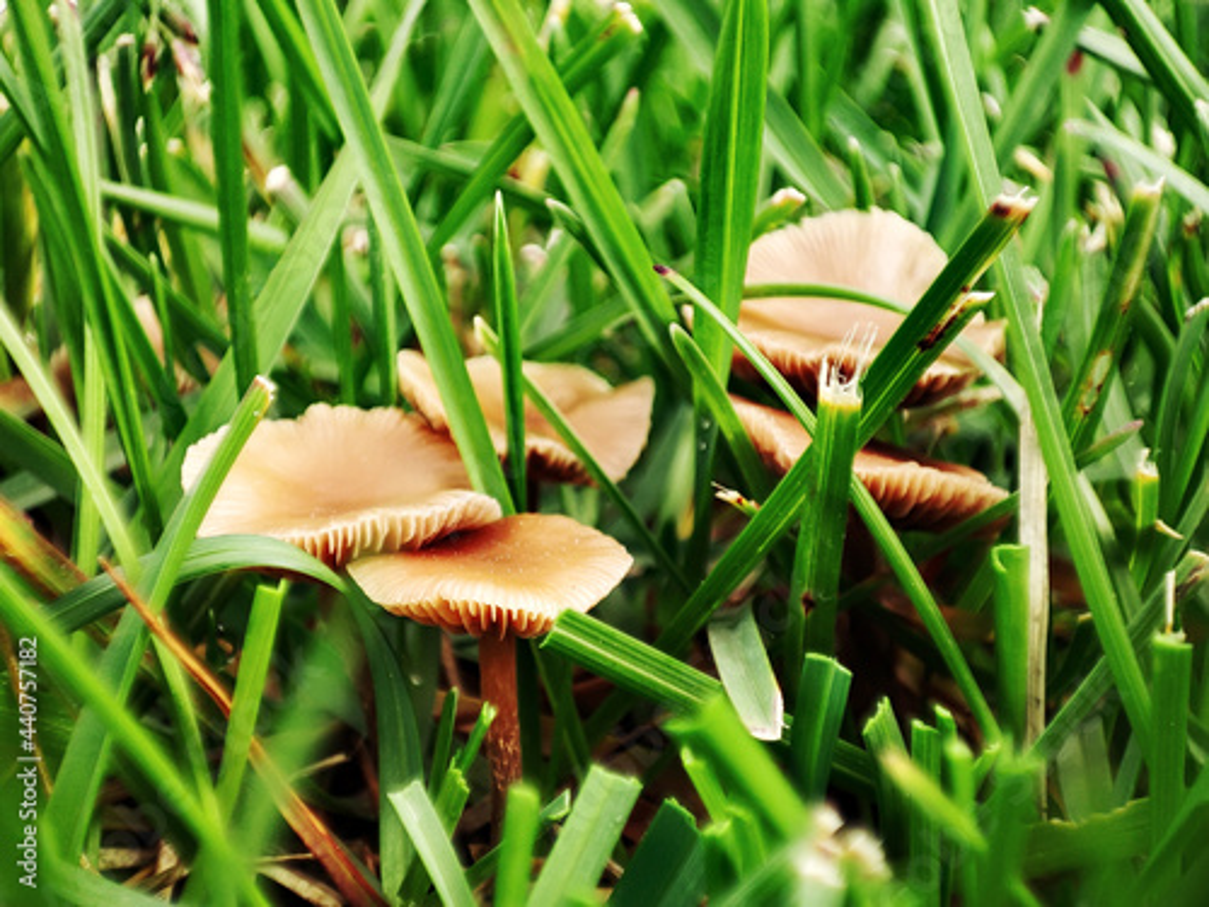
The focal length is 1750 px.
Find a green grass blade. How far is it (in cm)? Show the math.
Location: (134, 630)
Endpoints: (61, 842), (259, 378)
Size in pixels = √((259 − 61)² + (842 − 378)²) = 504 px
True size ≈ 4.4 cm
Distance = focal length × true size ÷ size in pixels = 1750 × 4.4 ÷ 504 = 15.3 cm
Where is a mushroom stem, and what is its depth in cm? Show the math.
Location: (504, 714)
Endpoints: (496, 828), (499, 637)
Size in pixels = √((499 − 496)² + (828 − 637)²) = 191 px
True size ≈ 1.9 cm
Distance = focal length × true size ÷ size in pixels = 1750 × 1.9 ÷ 191 = 17.4 cm
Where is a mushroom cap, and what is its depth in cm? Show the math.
Location: (342, 484)
Endpoints: (182, 477), (499, 506)
Size in pixels = √((499 − 182)² + (506 − 477)²) = 318 px
True size ≈ 3.3 cm
Distance = focal length × true size ÷ size in pixels = 1750 × 3.3 ÷ 318 = 18.2 cm
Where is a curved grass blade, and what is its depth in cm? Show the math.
Location: (508, 354)
Endpoints: (499, 194), (521, 504)
Size in pixels = √((521 − 499)² + (504 − 194)²) = 311 px
True size ≈ 3.1 cm
Distance = focal length × true size ÷ size in pixels = 1750 × 3.1 ÷ 311 = 17.4 cm
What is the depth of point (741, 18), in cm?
17.5
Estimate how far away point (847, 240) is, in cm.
20.8
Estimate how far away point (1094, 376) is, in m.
0.185
